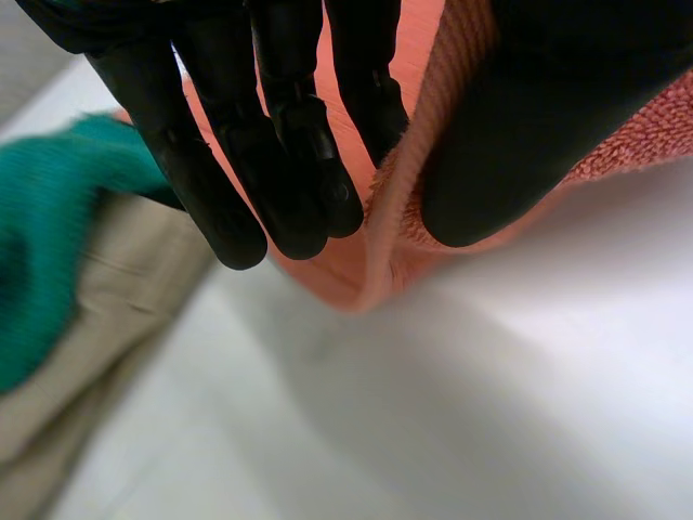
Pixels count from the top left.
Operator: How far is the point at [517, 394] from me, looking through this camera?
[A] 13.2 centimeters
[B] 4.8 centimeters
[C] 22.0 centimeters
[D] 7.9 centimeters
Robot: C
Operator: So how much further back is the point at [101, 95] than the point at [194, 314], then?
[A] 33.0 centimeters
[B] 20.6 centimeters
Robot: B
Operator: distance the point at [197, 495] and the point at [194, 314]
[A] 3.4 centimeters
[B] 19.8 centimeters
[C] 11.1 centimeters
[D] 6.2 centimeters
Robot: C
Operator: Distance of the point at [197, 495] from the lens?
[A] 24.4 centimeters
[B] 10.8 centimeters
[C] 36.7 centimeters
[D] 16.2 centimeters
Robot: A
